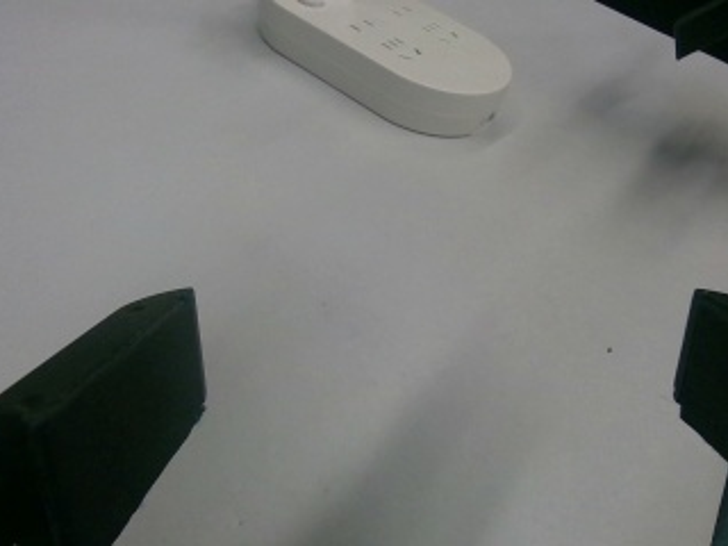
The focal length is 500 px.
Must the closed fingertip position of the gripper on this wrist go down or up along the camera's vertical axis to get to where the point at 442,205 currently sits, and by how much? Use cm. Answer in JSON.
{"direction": "up", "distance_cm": 4.3}

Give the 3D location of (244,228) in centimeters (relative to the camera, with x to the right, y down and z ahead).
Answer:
(-5.3, -2.0, 22.4)

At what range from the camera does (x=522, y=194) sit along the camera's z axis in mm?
276

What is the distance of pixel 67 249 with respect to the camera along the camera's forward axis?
7.93 inches

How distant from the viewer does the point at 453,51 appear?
0.993ft

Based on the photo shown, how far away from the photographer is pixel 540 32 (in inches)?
16.62

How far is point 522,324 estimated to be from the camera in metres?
0.22

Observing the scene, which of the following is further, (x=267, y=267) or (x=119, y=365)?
(x=267, y=267)

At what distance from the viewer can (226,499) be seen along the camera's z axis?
15.5 centimetres

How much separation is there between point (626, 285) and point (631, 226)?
5.0 centimetres

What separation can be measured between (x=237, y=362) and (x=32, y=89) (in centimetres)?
18.6

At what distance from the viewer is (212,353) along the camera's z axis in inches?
7.27

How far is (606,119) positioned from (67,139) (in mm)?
339

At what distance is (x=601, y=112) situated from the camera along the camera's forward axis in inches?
13.97

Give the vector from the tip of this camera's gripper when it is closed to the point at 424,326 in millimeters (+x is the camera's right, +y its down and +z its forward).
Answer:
(9, 15, 96)

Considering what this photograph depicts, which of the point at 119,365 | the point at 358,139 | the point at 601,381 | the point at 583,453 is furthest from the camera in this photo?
the point at 358,139

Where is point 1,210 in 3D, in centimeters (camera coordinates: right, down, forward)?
(-14.6, -2.5, 20.7)

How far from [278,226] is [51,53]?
169 millimetres

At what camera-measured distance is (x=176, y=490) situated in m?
0.15

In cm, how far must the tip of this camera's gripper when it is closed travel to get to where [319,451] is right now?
8.3

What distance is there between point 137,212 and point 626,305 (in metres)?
0.23

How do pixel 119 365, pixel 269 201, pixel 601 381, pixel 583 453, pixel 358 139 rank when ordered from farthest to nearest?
pixel 358 139 > pixel 269 201 > pixel 601 381 > pixel 583 453 > pixel 119 365

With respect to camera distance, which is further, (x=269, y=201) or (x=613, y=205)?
(x=613, y=205)

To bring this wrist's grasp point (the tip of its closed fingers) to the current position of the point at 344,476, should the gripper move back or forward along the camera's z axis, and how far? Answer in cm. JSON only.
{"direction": "forward", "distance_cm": 5.3}

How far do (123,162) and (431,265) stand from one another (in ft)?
0.49

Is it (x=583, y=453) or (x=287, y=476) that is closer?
(x=287, y=476)

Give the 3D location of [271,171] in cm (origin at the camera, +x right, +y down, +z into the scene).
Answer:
(-4.5, -5.1, 25.0)
